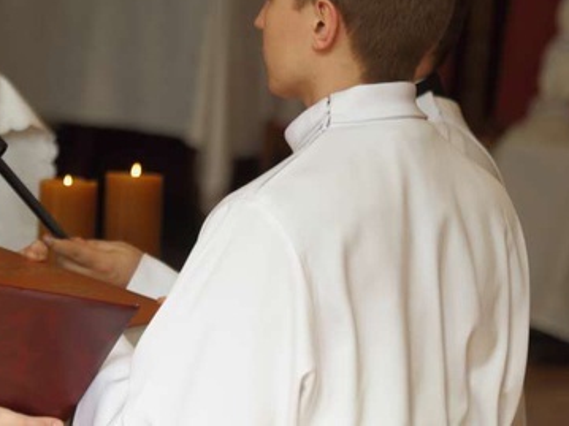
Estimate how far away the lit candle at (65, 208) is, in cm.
548.1
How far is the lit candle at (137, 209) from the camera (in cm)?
547.8
